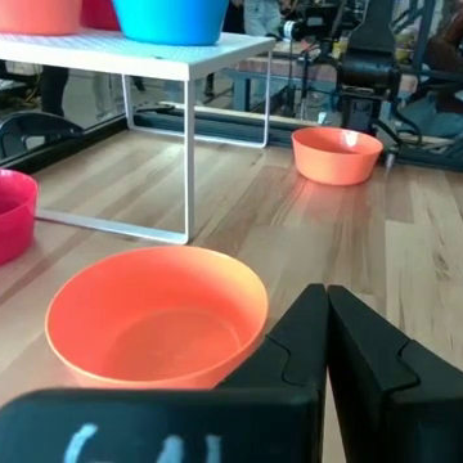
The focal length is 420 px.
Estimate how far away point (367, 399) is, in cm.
7.0
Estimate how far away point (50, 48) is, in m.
0.326
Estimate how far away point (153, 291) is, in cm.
29.0
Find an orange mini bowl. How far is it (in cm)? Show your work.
Pixel: (326, 160)
Opposite edges: (295, 156), (378, 156)
Apparent size = 378 - 295 = 83 px
Real size: about 10.8 cm
Distance = focal length * real size / apparent size = 420 * 10.8 / 83 = 54.7 cm
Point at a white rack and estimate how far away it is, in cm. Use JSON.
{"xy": [94, 50], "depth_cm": 33.0}
